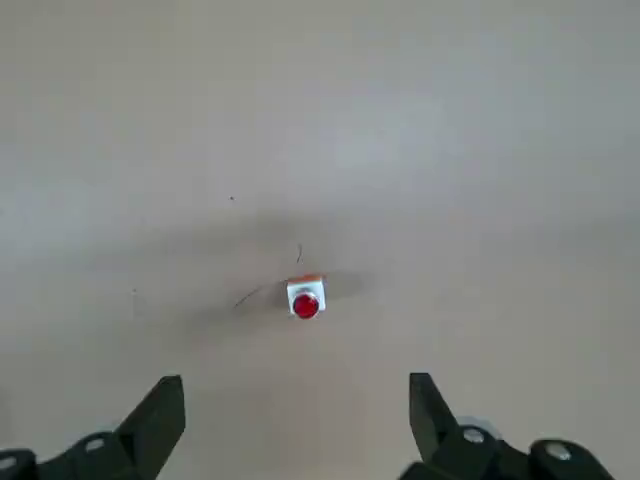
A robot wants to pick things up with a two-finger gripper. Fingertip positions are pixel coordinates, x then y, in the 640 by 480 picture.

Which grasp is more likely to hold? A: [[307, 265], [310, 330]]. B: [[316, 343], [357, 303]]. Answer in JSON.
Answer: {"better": "A", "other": "misses"}

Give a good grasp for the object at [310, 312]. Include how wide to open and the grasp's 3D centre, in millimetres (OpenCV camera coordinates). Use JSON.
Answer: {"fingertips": [[287, 320], [324, 276]], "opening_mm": 60, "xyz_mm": [-16, 59, 400]}

